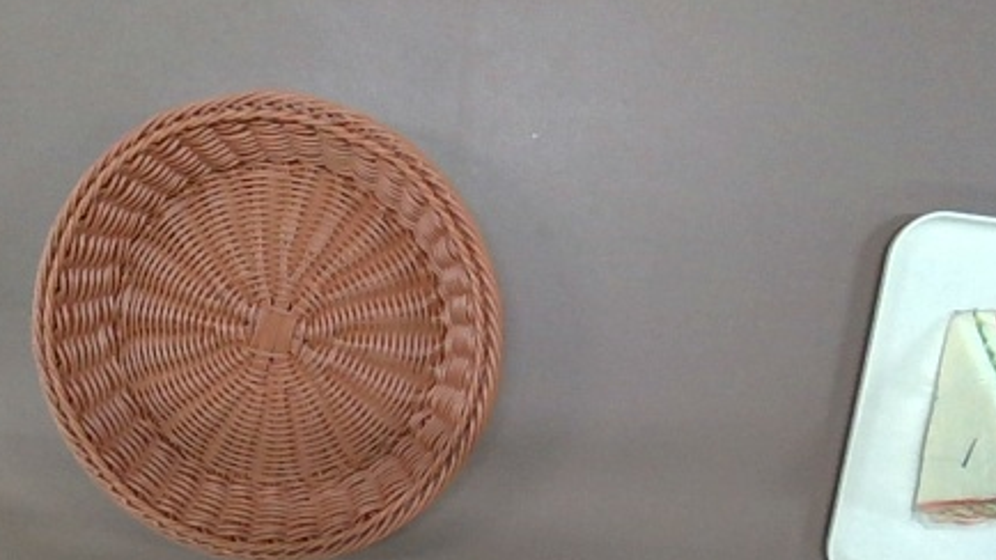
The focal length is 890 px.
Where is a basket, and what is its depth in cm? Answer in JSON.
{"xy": [269, 310], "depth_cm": 59.2}
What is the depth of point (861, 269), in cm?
59.4
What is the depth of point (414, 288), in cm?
58.9
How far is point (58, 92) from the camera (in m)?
0.581
